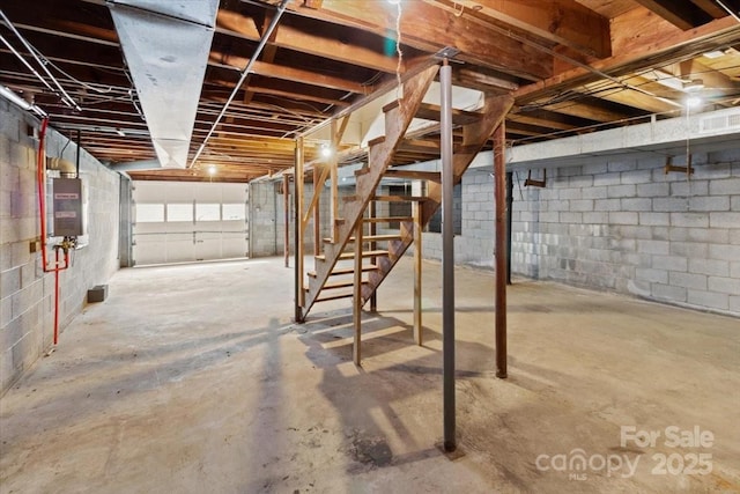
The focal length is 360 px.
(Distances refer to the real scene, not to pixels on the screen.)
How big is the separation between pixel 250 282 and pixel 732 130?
6.12 meters

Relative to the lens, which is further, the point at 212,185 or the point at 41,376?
the point at 212,185

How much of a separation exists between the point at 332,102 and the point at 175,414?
2380mm

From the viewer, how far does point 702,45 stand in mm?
1810

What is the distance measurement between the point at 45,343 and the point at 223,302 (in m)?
1.93

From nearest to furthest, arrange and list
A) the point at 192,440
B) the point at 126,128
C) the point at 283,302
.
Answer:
the point at 192,440, the point at 126,128, the point at 283,302

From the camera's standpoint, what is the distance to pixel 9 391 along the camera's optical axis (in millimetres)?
2383

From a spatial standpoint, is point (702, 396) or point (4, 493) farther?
point (702, 396)

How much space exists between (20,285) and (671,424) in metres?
4.25

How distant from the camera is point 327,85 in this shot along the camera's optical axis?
2.41m

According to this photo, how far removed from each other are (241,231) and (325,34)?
26.7ft

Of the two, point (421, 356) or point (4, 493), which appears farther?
point (421, 356)

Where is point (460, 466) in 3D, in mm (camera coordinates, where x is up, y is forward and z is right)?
(-1022, 1696, 422)

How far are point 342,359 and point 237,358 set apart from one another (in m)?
0.86

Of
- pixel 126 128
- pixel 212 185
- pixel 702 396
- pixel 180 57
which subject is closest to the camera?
pixel 180 57

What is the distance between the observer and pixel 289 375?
2664mm

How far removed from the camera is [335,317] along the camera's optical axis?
4137 millimetres

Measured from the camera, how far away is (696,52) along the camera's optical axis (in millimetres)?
1881

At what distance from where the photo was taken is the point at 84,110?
2.95 m

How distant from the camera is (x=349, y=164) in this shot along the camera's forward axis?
635 cm

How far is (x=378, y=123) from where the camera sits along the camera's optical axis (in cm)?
421

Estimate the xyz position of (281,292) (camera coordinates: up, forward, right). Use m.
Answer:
(-0.67, 5.44, -1.32)

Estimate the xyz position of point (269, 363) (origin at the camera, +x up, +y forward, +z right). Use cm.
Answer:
(-92, 288, -79)
